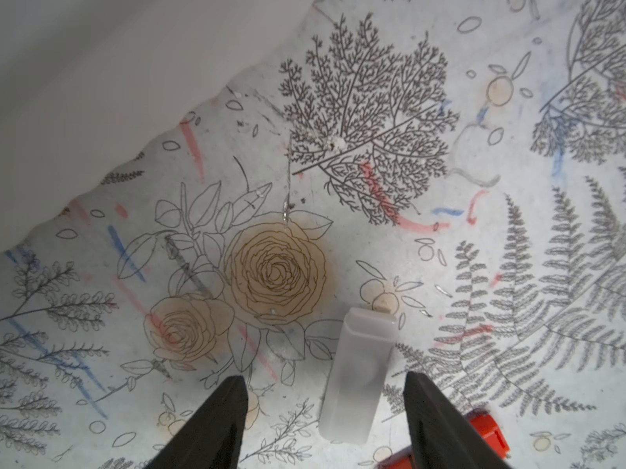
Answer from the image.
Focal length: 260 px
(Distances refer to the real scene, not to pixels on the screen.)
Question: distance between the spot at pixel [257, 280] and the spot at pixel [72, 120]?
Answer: 0.072m.

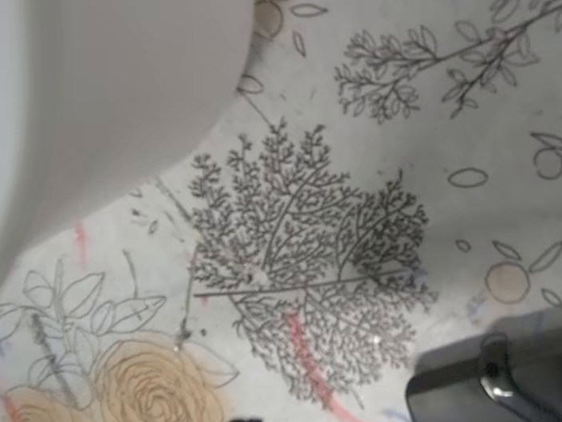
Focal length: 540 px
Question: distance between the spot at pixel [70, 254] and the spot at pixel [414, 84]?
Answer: 0.099m.

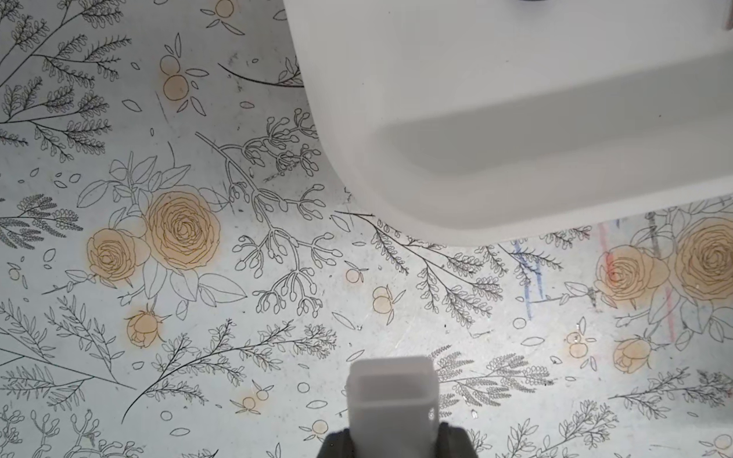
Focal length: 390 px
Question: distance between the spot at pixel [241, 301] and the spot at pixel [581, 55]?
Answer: 0.193m.

